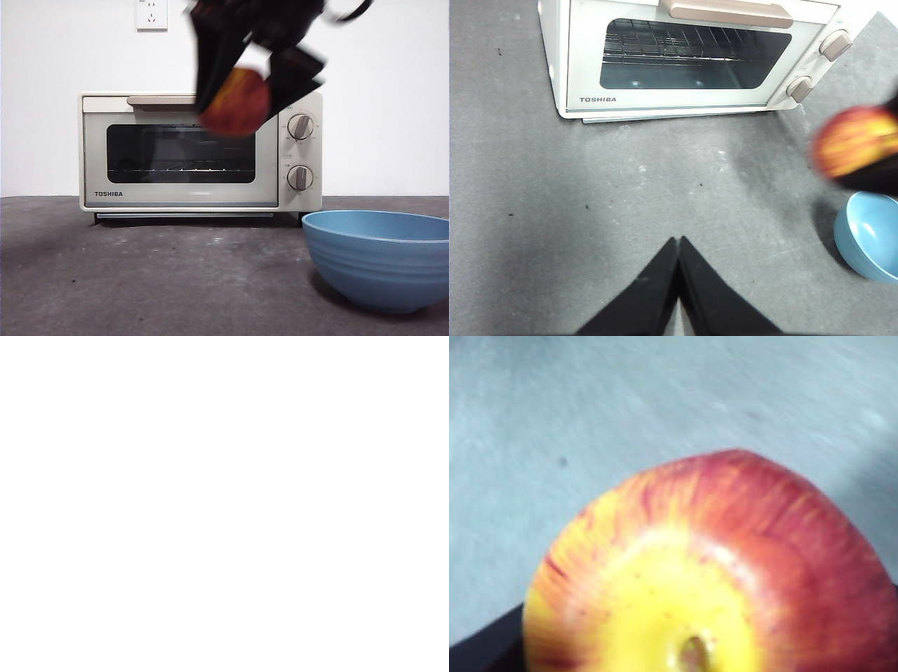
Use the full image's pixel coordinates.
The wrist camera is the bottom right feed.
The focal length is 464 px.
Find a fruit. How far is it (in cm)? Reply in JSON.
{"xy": [718, 592], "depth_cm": 7.4}
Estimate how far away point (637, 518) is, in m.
0.080
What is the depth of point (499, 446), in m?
0.297
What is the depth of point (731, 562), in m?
0.074
